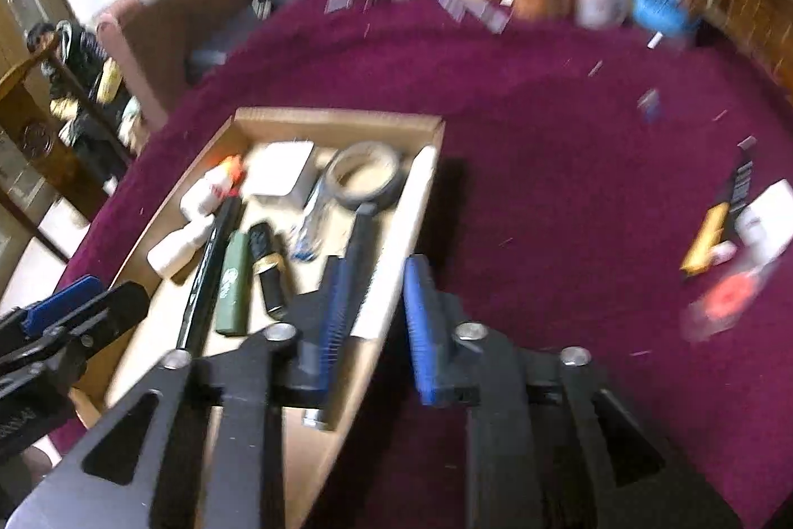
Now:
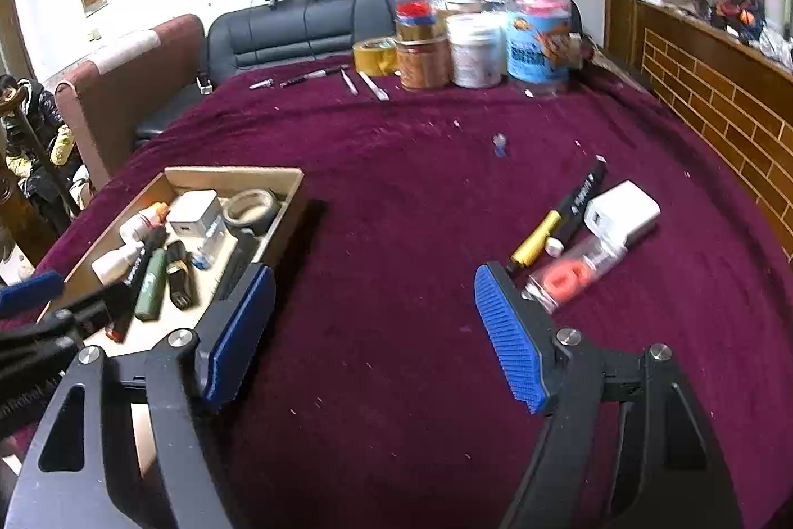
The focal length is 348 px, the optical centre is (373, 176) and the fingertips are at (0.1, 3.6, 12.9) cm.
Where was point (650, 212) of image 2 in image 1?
out of view
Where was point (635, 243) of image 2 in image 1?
[786, 257]
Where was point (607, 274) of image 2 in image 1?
[763, 292]
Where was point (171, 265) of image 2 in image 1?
[261, 259]
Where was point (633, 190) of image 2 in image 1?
[786, 193]
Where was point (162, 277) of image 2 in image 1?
[246, 274]
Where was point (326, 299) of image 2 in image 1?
[486, 311]
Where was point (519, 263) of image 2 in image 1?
[694, 271]
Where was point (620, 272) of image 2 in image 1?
[769, 290]
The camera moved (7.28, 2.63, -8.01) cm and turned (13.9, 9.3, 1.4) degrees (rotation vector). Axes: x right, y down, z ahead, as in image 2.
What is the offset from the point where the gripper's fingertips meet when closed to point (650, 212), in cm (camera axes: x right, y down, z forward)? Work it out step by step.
Same point in image 1: out of view, so can't triangulate
Depth: about 21.8 cm
Right of the camera: about 23.0 cm
Down from the camera: about 3.0 cm
From the fingertips = (right, down, depth) - fingertips = (23.0, 3.0, 21.8) - (0.1, 3.6, 12.9) = (22.9, -0.6, 8.9) cm
If I closed now, would that point be between the fingertips? no
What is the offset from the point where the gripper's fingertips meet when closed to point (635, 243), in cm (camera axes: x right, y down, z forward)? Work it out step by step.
Same point in image 1: (786, 257)
Lens distortion: too large to triangulate
Depth: about 22.7 cm
Right of the camera: about 22.2 cm
Down from the camera: about 5.7 cm
From the fingertips = (right, down, depth) - fingertips = (22.2, 5.7, 22.7) - (0.1, 3.6, 12.9) = (22.1, 2.1, 9.8) cm
If I closed now, would that point be between the fingertips? no
